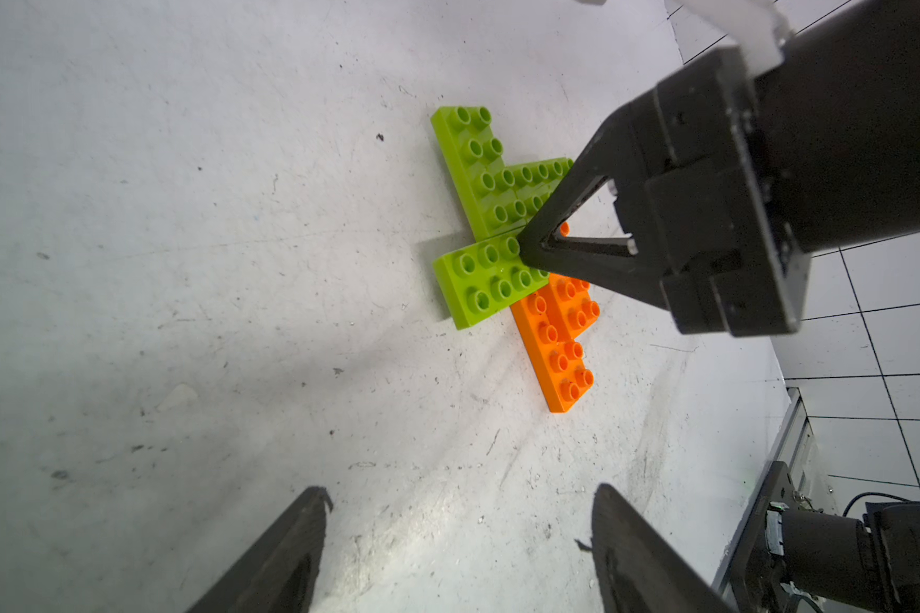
**Question:** Quick check: fingertips to the pinwheel at 560,342, along the approach axis, how far (millimeters)? Leave out the unit.
**Answer:** 102

**Question:** how far sideways is the pinwheel at 560,342 from the tool tip
Use millimeters.
**Answer:** right: 65

